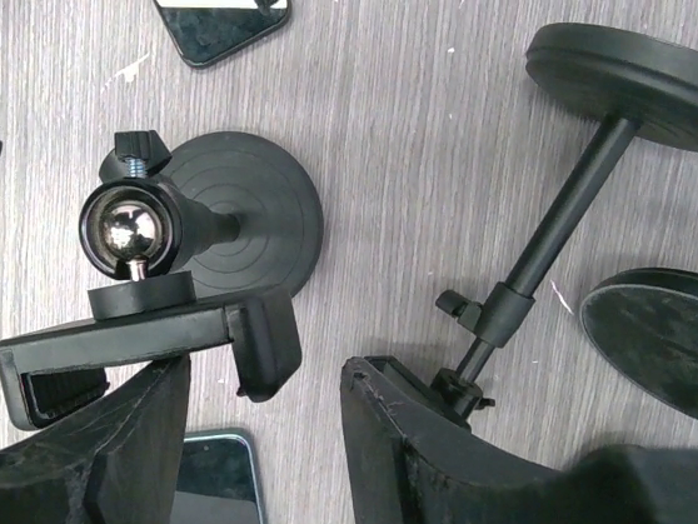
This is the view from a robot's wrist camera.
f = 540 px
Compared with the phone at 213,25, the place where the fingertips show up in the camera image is lower.
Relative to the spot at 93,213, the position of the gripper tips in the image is lower.
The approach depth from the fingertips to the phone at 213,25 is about 24.1 cm.
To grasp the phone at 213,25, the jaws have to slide left.
